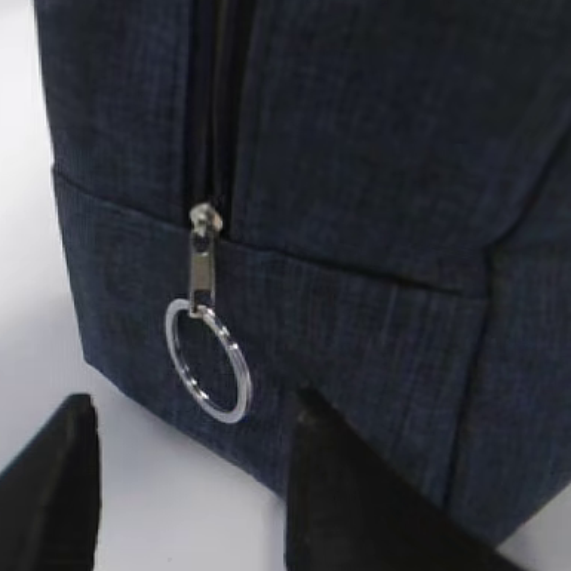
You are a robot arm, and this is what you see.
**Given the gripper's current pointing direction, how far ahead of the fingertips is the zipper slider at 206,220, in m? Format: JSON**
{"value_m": 0.039}

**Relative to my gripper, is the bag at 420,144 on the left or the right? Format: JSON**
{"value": "right"}

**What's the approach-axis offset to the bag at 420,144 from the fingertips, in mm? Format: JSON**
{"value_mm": 11}

